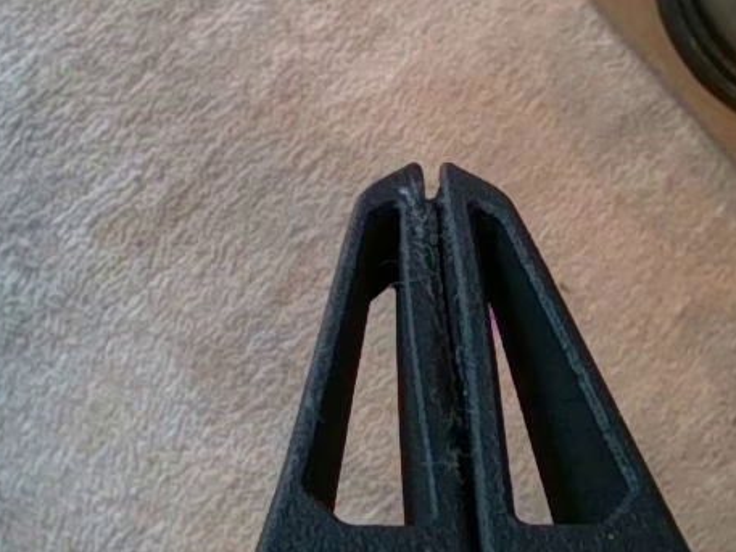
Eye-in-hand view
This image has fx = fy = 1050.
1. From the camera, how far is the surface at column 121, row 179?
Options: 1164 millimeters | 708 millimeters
708 millimeters
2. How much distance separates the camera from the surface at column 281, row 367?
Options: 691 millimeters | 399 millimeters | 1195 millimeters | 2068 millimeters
691 millimeters
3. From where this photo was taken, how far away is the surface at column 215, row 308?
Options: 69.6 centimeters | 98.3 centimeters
69.6 centimeters
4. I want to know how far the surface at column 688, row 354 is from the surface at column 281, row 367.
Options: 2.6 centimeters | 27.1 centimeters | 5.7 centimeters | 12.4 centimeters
27.1 centimeters
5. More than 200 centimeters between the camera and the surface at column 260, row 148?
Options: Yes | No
No
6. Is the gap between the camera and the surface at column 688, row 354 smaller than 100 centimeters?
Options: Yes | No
Yes
